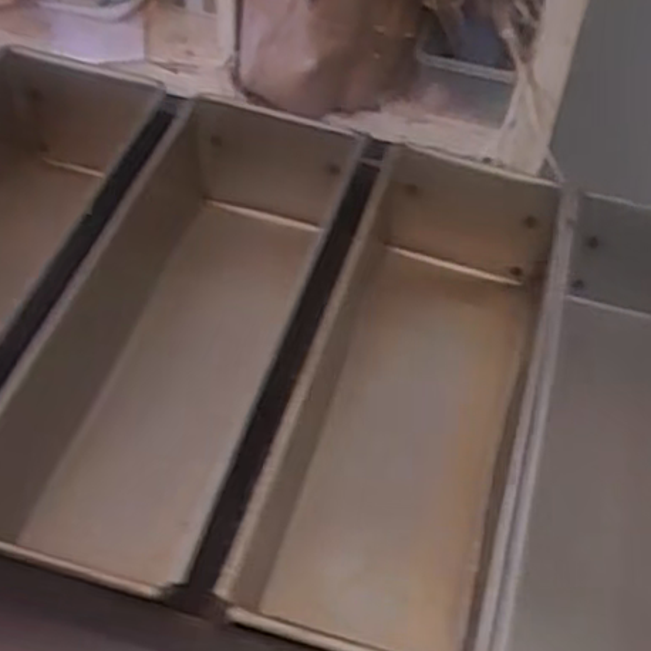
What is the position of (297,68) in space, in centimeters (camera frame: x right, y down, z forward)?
(-3.3, -31.3, 112.0)

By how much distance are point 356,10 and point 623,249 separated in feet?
1.97

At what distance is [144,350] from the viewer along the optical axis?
599 mm

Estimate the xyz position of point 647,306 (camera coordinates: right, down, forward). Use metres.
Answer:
(0.215, -0.013, 0.597)

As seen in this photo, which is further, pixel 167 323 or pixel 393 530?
pixel 167 323

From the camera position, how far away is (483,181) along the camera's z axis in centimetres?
56.8

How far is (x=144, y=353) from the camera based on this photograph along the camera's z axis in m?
0.60

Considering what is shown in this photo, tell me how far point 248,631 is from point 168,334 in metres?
0.26

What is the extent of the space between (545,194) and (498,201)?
0.03 metres

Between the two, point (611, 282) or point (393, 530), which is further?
point (611, 282)

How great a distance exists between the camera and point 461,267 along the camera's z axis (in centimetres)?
62.5

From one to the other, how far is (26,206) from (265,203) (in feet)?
0.59

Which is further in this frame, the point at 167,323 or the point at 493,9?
the point at 493,9

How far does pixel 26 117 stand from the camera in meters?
0.65

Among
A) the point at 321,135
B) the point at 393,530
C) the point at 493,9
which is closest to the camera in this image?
the point at 393,530

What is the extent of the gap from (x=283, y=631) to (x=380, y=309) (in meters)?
0.24

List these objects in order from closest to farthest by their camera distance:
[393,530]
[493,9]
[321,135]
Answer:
1. [393,530]
2. [321,135]
3. [493,9]

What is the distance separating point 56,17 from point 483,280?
89.1 centimetres

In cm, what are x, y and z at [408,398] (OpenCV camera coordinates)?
(5.0, 4.4, 54.2)

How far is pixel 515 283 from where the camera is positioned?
62.2 centimetres

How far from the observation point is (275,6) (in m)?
1.11

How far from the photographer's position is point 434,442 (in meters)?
0.53

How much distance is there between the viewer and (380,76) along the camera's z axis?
1152 millimetres
